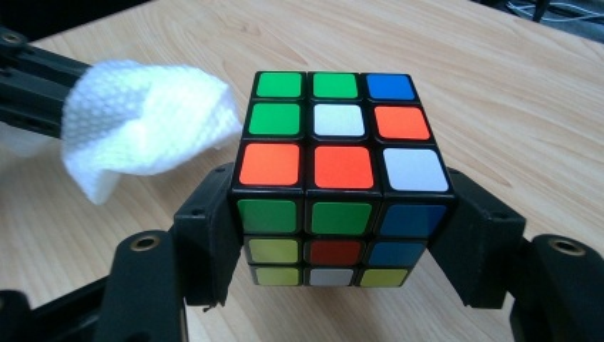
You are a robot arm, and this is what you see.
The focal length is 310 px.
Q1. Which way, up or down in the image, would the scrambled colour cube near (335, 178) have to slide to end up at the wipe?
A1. up

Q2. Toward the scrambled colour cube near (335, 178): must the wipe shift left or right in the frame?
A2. right

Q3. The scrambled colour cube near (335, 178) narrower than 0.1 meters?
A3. yes

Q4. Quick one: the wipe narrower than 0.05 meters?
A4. no

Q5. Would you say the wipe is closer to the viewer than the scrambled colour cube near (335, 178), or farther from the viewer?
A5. farther

